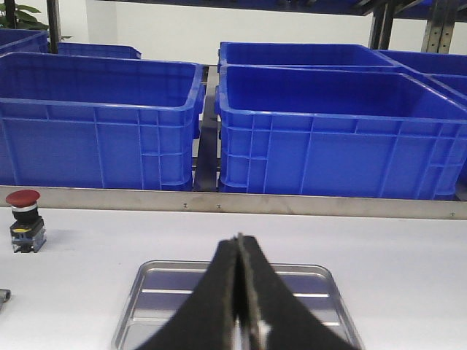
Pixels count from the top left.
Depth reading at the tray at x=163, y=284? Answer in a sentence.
The depth of the tray at x=163, y=284 is 42.5 cm.
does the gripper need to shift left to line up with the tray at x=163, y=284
yes
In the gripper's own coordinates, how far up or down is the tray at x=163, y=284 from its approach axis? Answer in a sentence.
From the hand camera's perspective, the tray at x=163, y=284 is offset from the gripper centerline by 20.8 cm down.
